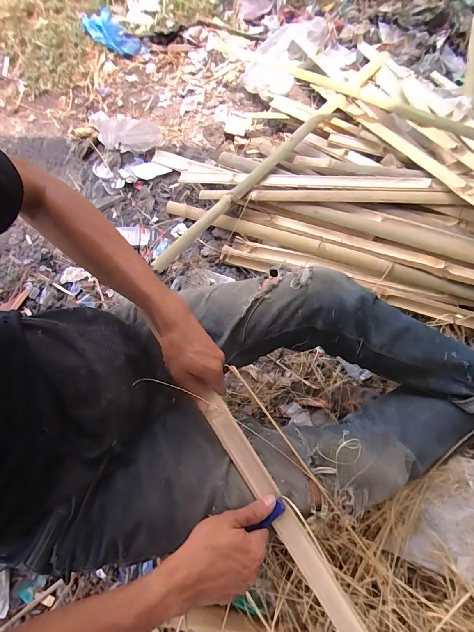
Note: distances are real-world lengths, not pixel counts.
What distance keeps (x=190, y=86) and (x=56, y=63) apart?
1.430 feet

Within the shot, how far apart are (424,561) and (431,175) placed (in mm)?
790

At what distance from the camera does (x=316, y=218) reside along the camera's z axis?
0.813m

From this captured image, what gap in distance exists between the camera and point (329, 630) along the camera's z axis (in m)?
0.508

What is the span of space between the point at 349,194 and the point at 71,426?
761 millimetres

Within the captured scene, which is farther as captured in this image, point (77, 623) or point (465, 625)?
point (465, 625)

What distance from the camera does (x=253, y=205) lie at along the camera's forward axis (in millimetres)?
871

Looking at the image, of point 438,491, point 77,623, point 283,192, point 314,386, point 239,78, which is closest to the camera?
point 77,623

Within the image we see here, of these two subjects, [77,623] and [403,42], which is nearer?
[77,623]

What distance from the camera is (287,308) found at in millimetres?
513

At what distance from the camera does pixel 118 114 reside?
1016 mm

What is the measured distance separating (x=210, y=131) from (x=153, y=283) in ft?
2.486

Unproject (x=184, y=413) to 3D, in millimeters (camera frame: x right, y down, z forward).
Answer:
(-81, 152, 500)

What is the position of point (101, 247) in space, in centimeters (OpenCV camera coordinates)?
(-17.4, -8.8, 41.5)

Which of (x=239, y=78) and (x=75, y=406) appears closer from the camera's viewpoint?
(x=75, y=406)

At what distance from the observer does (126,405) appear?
409 millimetres

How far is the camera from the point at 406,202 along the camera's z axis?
30.11 inches

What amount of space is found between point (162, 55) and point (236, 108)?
0.342m

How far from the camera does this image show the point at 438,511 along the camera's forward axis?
55.8 cm

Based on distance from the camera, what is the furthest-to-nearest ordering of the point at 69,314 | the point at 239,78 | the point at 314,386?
the point at 239,78
the point at 314,386
the point at 69,314

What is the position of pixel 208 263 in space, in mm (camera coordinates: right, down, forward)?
(-74, -137, 850)

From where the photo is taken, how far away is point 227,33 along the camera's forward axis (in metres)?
1.086

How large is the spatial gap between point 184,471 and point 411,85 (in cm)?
110.4
